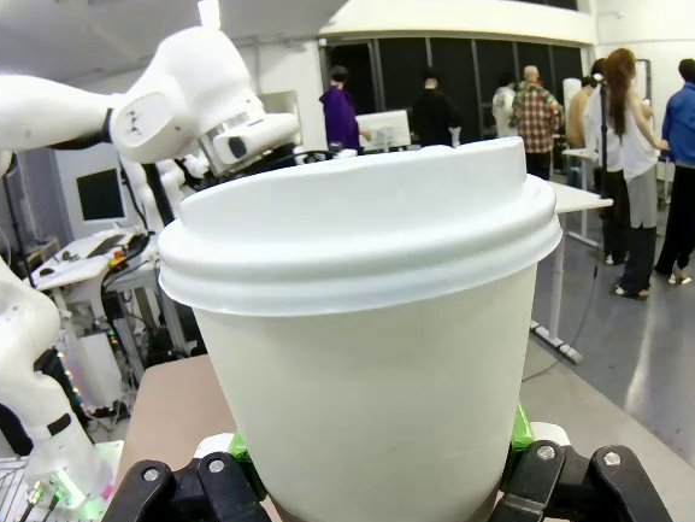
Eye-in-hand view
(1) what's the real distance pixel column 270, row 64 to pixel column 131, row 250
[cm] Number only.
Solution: 440.6
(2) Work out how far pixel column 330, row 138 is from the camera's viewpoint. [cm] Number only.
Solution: 425.5
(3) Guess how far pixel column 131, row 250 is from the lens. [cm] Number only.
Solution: 232.7
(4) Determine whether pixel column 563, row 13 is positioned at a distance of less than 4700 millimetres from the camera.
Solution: No.
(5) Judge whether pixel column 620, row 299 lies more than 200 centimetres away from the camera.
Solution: Yes.
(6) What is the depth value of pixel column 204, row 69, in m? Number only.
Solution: 0.435
